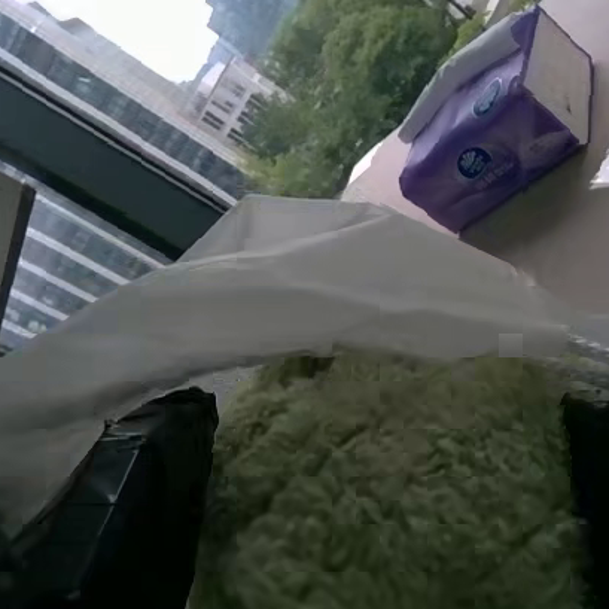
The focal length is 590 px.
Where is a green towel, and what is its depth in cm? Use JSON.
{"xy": [389, 559], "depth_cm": 6.8}
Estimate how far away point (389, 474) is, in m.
0.07
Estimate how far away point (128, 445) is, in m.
0.07
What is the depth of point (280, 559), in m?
0.07
